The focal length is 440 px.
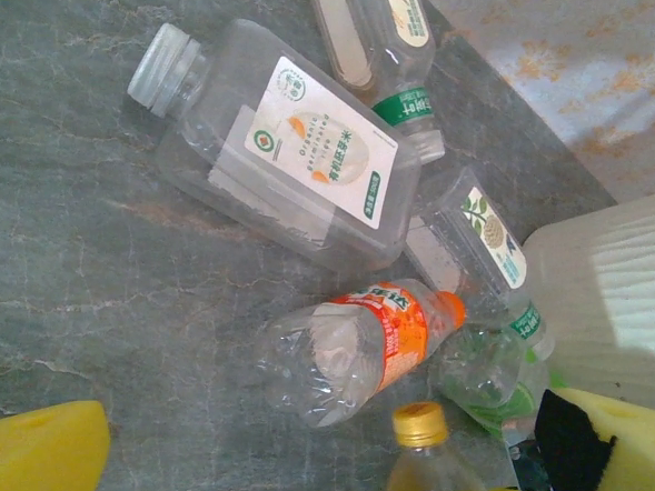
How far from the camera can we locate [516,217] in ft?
1.42

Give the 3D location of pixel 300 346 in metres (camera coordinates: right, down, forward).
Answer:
(-0.013, 0.047, 0.204)

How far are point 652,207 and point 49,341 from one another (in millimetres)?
417

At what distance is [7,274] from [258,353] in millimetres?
121

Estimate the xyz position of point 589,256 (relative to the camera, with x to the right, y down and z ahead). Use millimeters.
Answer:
(210, 9, 353)

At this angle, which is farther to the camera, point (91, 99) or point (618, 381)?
point (618, 381)

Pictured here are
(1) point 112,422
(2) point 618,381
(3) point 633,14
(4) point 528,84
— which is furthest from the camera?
(4) point 528,84

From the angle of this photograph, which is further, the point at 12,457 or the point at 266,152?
the point at 266,152

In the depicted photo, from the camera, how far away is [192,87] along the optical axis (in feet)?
0.64

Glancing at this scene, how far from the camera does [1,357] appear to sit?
0.17 m

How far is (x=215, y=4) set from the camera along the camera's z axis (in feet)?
0.88

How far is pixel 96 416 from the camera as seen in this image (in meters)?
0.09

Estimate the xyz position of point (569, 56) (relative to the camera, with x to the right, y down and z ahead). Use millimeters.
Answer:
(237, -185, 432)

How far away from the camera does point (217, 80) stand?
20.0cm

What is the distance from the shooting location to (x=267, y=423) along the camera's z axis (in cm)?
23.9

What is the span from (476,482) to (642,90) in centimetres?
41.6

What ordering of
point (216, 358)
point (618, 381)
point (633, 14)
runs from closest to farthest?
point (216, 358) → point (618, 381) → point (633, 14)

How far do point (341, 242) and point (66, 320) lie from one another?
0.14 metres

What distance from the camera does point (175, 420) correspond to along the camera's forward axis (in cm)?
21.1

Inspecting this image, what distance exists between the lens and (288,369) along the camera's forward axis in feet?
0.68

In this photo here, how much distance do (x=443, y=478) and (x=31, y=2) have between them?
0.33m

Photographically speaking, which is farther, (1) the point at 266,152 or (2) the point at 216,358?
(2) the point at 216,358

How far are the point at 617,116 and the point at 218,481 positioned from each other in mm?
520
